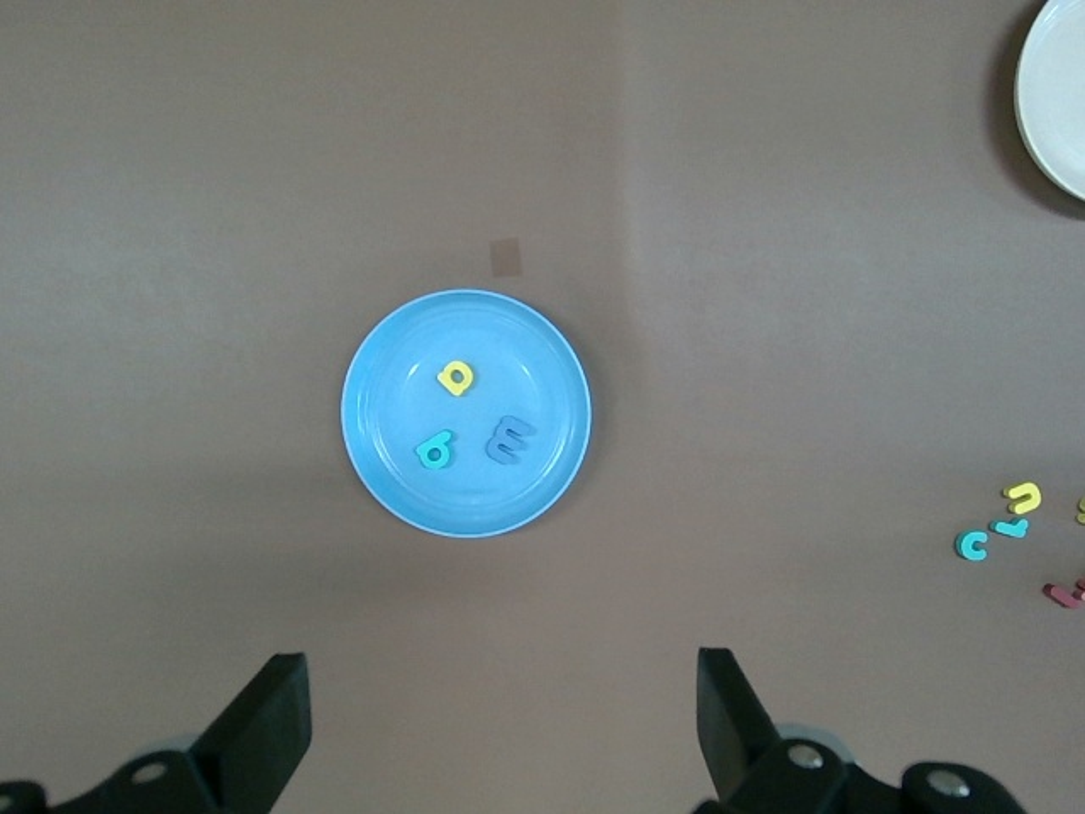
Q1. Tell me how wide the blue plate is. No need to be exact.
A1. 199mm.

